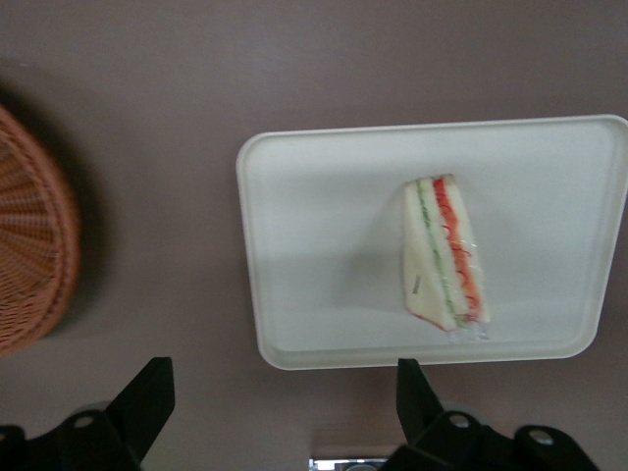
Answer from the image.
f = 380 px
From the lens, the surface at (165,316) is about 42.9 cm away.
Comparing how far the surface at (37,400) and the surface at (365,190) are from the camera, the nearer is the surface at (365,190).
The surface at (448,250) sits 33.4 cm from the camera.
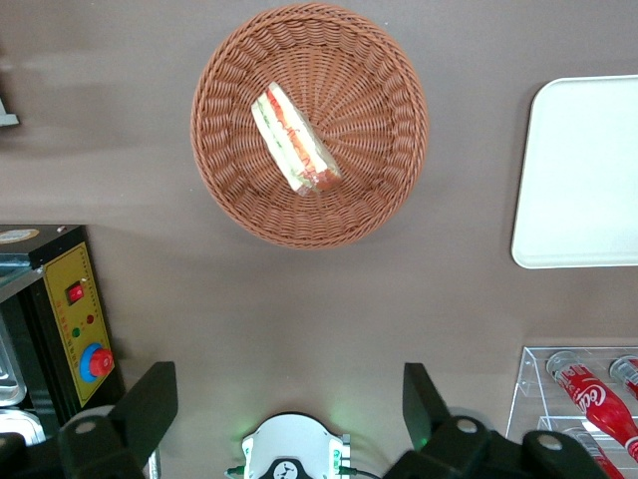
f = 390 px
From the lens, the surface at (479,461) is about 9.4 cm away.
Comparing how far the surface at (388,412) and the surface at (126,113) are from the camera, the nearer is the surface at (126,113).
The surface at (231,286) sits 61.6 cm from the camera.
